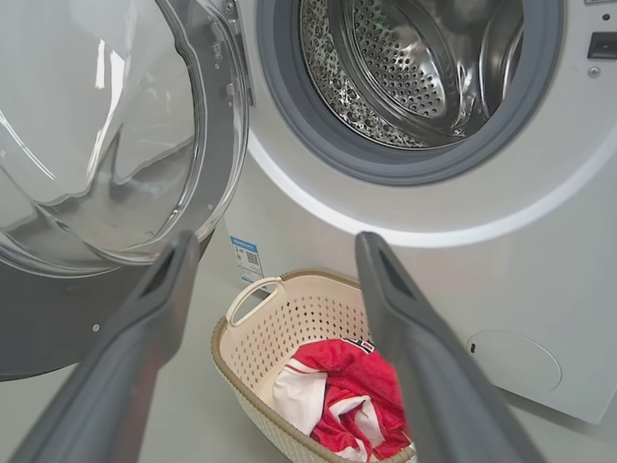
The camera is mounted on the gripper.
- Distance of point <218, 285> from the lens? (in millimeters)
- 914 mm
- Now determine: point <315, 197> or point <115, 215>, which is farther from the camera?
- point <315, 197>
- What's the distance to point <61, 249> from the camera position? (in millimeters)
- 317 mm
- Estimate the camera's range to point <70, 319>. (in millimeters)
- 349 mm
